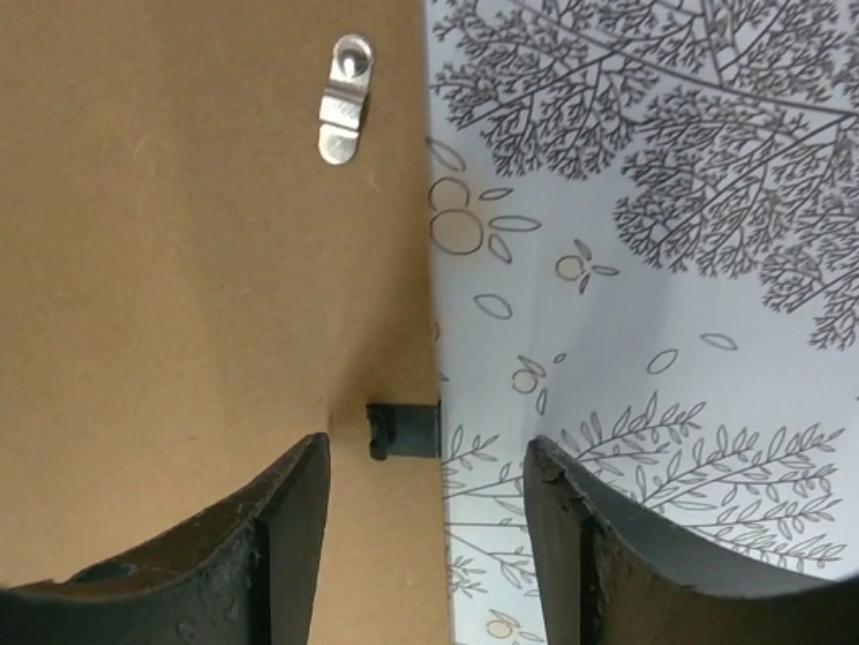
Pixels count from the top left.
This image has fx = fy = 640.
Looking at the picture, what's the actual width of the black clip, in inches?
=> ~0.7 inches.
